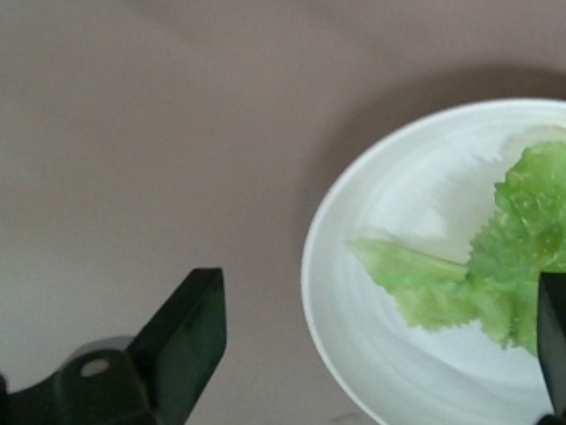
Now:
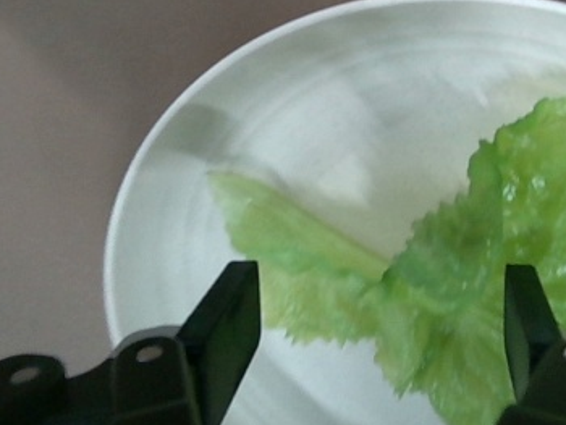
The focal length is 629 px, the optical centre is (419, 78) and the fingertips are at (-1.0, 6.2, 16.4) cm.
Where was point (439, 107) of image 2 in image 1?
[471, 167]
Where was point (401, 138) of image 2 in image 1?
[455, 191]
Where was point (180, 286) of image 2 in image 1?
[351, 317]
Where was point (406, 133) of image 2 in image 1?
[457, 187]
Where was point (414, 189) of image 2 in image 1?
[472, 218]
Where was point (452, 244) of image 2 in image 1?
[496, 247]
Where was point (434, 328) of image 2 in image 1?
[514, 302]
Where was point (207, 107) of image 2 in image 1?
[337, 206]
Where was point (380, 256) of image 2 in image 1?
[461, 264]
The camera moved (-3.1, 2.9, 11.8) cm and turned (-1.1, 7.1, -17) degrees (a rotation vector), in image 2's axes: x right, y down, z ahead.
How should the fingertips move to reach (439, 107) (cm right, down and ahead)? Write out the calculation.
Match in image 1: (471, 167)
Lens distortion: small
Without the rotation = (471, 167) rotated by (1.1, -7.1, 17) degrees = (368, 155)
Shift in x = 368 − 439 = -71 px
Pixels from centre = 368 − 419 = -51 px
Depth = (focal length × move right − pixels from centre × move ahead) / shift = (629 × (-3.1) − (-51) × 11.8) / (-71) = (-1949.9 − (-601.8)) / (-71) = -1348.1 / (-71) = 19.0 cm
Right of the camera = (x − centre x) × depth / focal length = (439 − 419) × 19.0 / 629 = 0.6 cm
Down from the camera = (y − centre y) × depth / focal length = (107 − 78) × 19.0 / 629 = 0.9 cm
Offset = (right, down, depth) − fingertips = (0.6, 0.9, 19.0) − (-1.0, 6.2, 16.4) = (1.6, -5.3, 2.6) cm
Would closing now pinch that exact spot? no
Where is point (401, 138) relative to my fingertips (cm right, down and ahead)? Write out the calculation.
Match in image 1: (455, 191)
Lens distortion: small
Without the rotation = (455, 191) rotated by (1.1, -7.1, 17) degrees = (345, 173)
Shift in x = 345 − 401 = -56 px
Pixels from centre = 345 − 419 = -74 px
Depth = (focal length × move right − pixels from centre × move ahead) / shift = (629 × (-3.1) − (-74) × 11.8) / (-56) = (-1949.9 − (-873.2)) / (-56) = -1076.7 / (-56) = 19.2 cm
Right of the camera = (x − centre x) × depth / focal length = (401 − 419) × 19.2 / 629 = -0.5 cm
Down from the camera = (y − centre y) × depth / focal length = (138 − 78) × 19.2 / 629 = 1.8 cm
Offset = (right, down, depth) − fingertips = (-0.5, 1.8, 19.2) − (-1.0, 6.2, 16.4) = (0.5, -4.4, 2.8) cm
Would closing now pinch that exact spot? no
